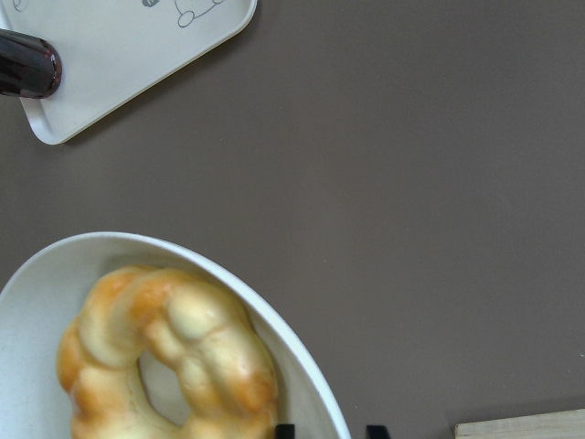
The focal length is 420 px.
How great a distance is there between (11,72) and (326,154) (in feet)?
1.080

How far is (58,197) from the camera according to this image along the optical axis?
1.637 ft

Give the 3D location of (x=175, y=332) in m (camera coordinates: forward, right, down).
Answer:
(0.167, -0.047, 0.045)

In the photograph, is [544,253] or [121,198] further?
[121,198]

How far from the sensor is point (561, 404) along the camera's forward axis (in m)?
0.333

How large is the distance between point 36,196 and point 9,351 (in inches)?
13.75

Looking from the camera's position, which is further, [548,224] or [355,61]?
[355,61]

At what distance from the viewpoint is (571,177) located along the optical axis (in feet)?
1.014

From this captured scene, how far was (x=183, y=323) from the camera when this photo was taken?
165mm

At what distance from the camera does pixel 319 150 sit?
375mm

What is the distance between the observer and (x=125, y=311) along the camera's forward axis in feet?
0.592

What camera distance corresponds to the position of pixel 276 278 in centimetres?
40.9

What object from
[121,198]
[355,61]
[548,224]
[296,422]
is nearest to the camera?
[296,422]

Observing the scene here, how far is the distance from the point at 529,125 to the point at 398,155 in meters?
0.097

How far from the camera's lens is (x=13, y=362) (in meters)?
0.222

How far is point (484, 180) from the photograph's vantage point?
330 mm

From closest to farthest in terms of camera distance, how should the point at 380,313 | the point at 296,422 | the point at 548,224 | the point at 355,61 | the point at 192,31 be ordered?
1. the point at 296,422
2. the point at 548,224
3. the point at 355,61
4. the point at 380,313
5. the point at 192,31

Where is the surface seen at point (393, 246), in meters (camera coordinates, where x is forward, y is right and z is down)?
(0.364, 0.086, 0.024)

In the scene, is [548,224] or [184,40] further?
[184,40]

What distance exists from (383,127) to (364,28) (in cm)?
8.2

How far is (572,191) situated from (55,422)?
1.205 feet

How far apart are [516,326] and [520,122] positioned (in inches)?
6.31

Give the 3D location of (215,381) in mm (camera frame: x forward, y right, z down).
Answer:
(161, -30, 62)
